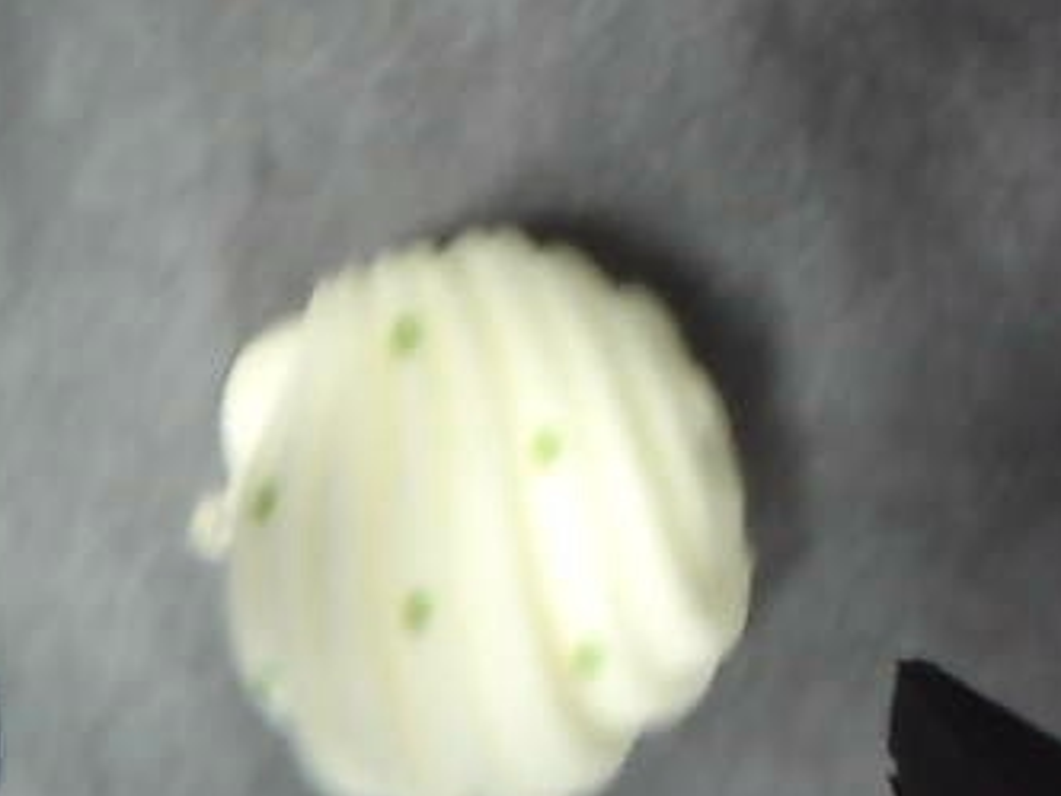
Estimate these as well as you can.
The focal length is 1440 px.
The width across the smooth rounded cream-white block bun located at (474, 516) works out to 5.4 centimetres.
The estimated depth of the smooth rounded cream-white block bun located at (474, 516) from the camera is 13.5 centimetres.
